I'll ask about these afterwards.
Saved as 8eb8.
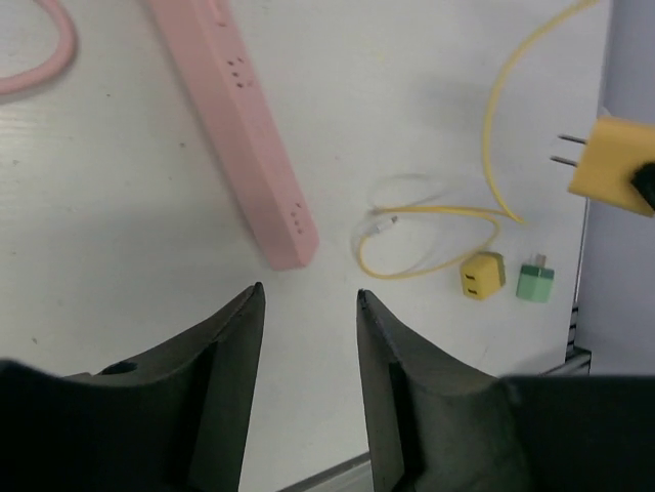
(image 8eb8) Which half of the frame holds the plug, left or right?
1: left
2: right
2
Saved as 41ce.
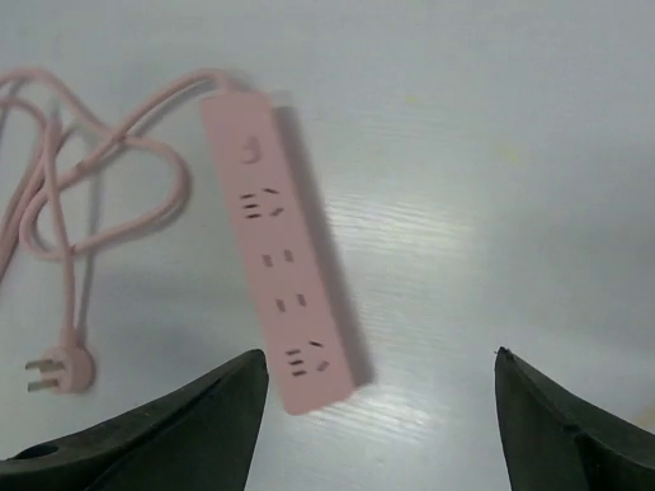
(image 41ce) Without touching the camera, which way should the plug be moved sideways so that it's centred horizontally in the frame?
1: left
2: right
2
